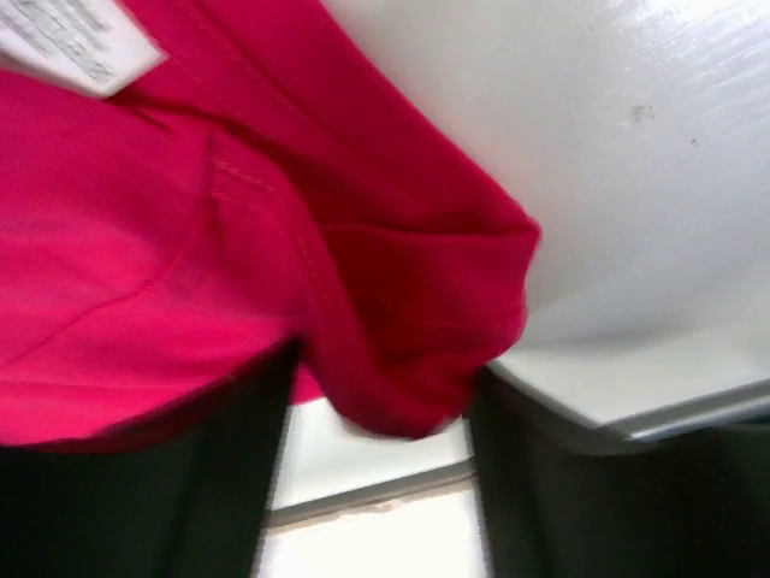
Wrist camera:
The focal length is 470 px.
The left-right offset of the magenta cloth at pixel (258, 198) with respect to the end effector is 2.4 cm to the left.
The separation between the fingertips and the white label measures 10.3 cm.
